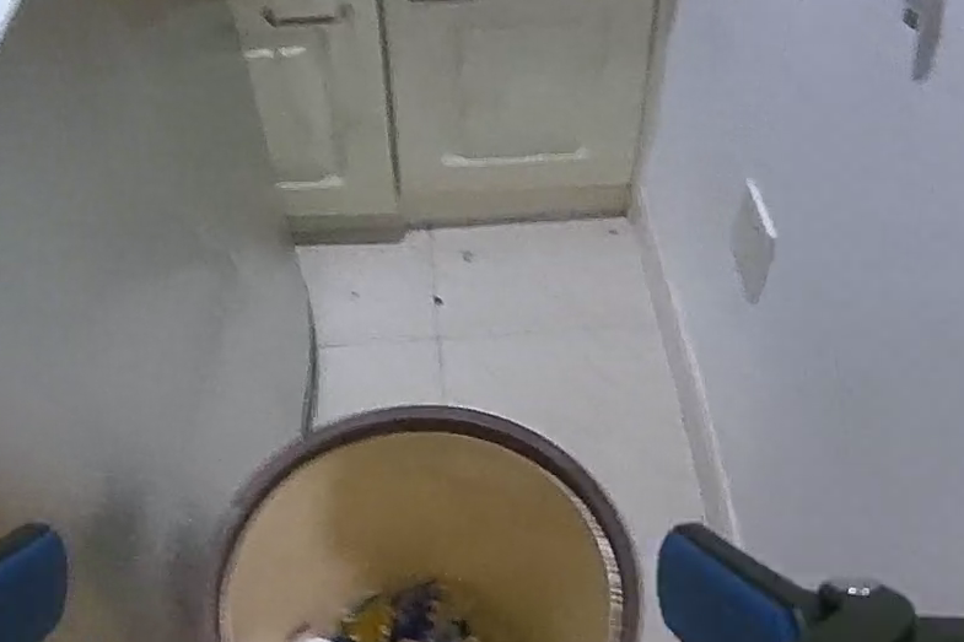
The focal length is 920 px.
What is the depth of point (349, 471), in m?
0.582
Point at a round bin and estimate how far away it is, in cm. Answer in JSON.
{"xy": [387, 498], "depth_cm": 61.9}
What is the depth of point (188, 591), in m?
0.667
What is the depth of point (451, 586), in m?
0.703
